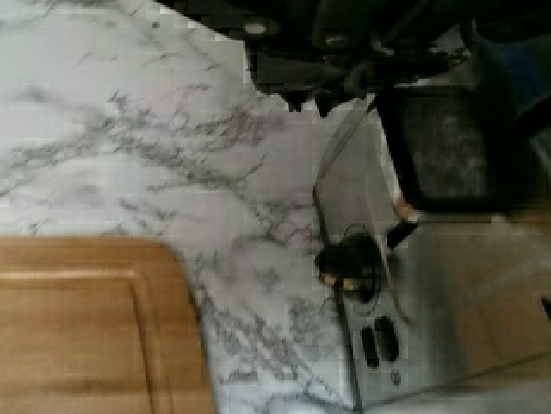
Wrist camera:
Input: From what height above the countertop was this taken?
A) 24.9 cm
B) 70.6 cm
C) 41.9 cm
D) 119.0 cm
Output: A
